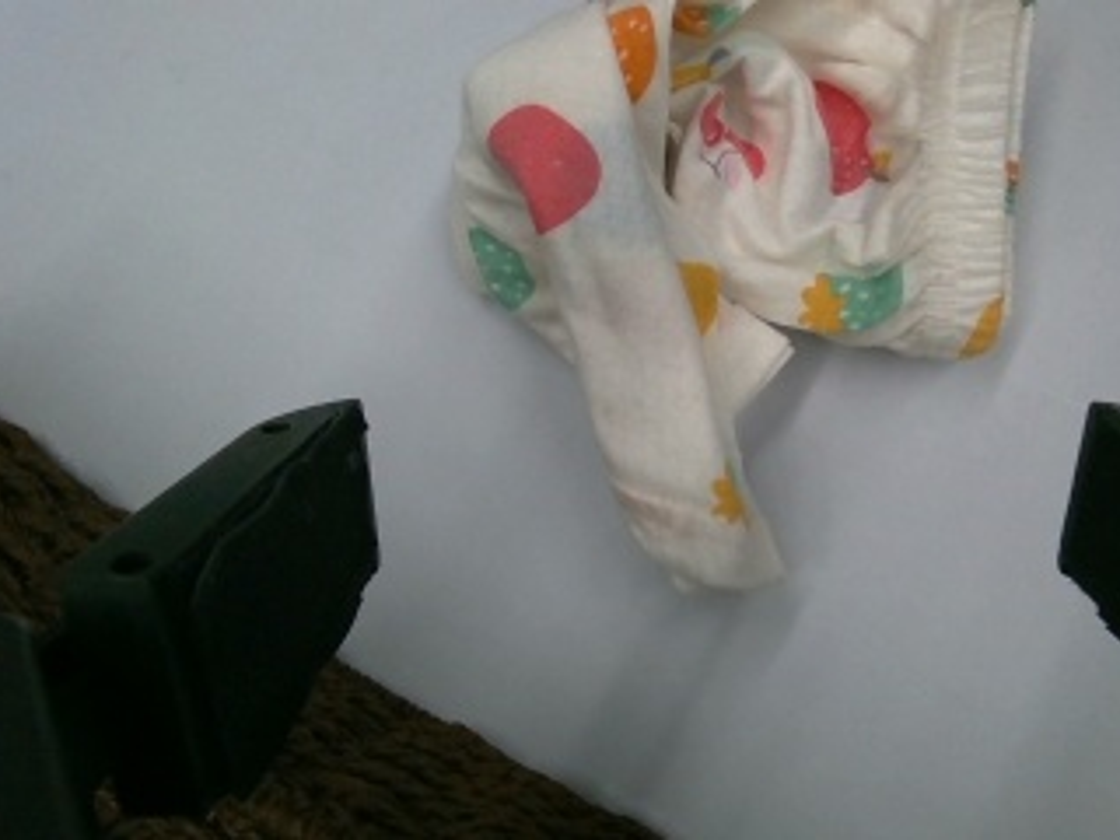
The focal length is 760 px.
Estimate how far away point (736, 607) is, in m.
0.196
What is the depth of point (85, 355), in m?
0.220
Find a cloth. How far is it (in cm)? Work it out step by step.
Location: (736, 162)
Endpoints: (491, 294), (1009, 294)
Apparent size = 1009 − 491 = 518 px
Actual size ≈ 12.8 cm
Distance = focal length × actual size ÷ apparent size = 760 × 12.8 ÷ 518 = 18.8 cm
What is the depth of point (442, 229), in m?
0.218
